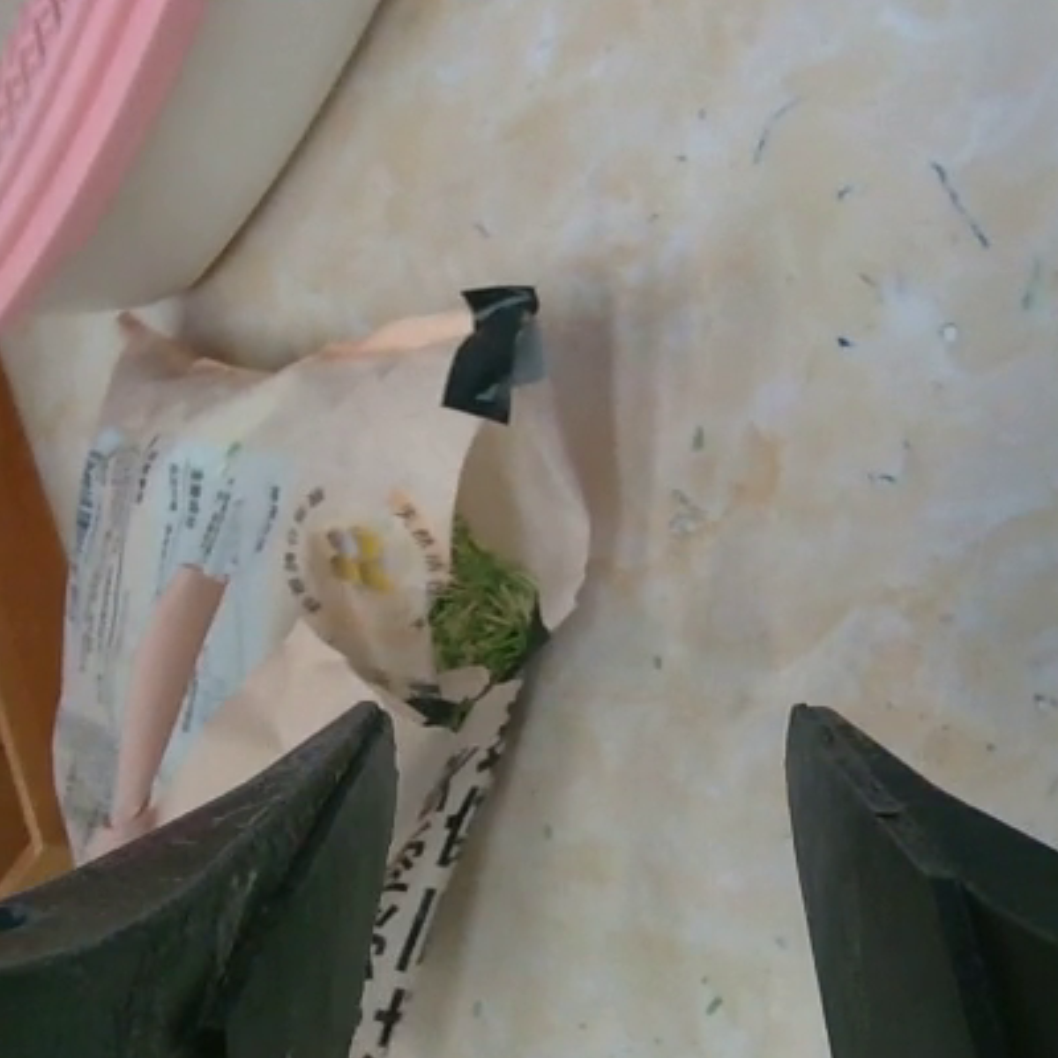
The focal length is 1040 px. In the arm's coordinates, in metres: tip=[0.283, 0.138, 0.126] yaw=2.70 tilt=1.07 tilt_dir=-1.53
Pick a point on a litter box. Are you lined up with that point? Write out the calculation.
Litter box: pixel (54, 122)
Where the gripper would land if lowered straight down: (921, 680)
Error right in the picture: about -0.230 m
Error up in the picture: about 0.158 m
Picture right, in the arm's axes = (cos(yaw), sin(yaw)) = (cos(2.70), sin(2.70)) = (-0.904, 0.427)
Picture up, in the arm's axes = (-sin(yaw), cos(yaw)) = (-0.427, -0.904)
Move = error right * picture right + error up * picture up = -0.230 * (-0.904, 0.427) + 0.158 * (-0.427, -0.904) = (0.140, -0.241) m
New position = tip + move = (0.283, 0.138) + (0.140, -0.241) = (0.423, -0.103) m
Distance to move = sqrt(0.140^2 + (-0.241)^2) = 0.279 m
Lined up (within 0.02 m)? 0.279 >= 0.02, so no
